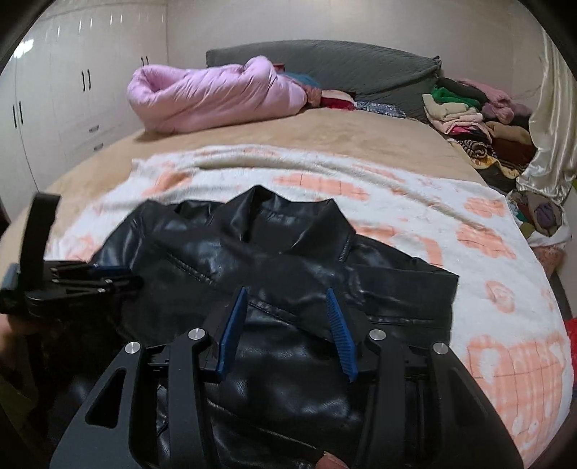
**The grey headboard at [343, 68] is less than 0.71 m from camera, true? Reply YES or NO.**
NO

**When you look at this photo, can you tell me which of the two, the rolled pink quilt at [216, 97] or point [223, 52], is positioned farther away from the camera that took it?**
Point [223, 52] is further.

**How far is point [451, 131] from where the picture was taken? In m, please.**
0.990 m, roughly.

